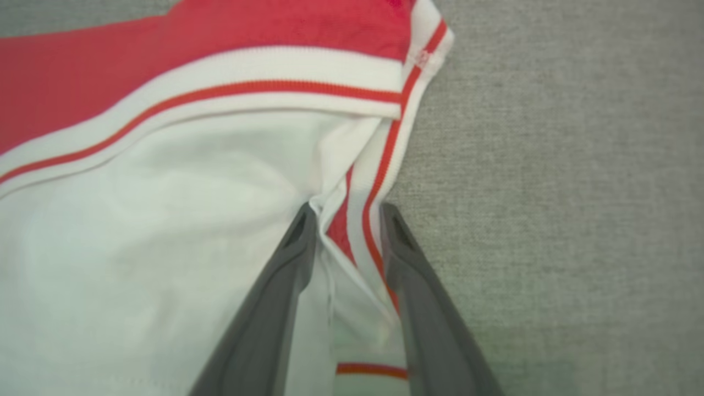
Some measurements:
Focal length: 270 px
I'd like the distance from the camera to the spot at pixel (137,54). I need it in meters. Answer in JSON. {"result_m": 0.104}
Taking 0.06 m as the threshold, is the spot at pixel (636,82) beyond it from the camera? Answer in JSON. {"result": true}
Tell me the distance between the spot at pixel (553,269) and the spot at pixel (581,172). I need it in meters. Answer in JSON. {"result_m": 0.036}
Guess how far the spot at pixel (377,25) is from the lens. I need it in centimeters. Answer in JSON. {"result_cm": 9.1}
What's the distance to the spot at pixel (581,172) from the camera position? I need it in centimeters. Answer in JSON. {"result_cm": 9.5}
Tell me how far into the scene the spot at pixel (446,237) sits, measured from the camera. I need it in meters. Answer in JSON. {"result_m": 0.095}
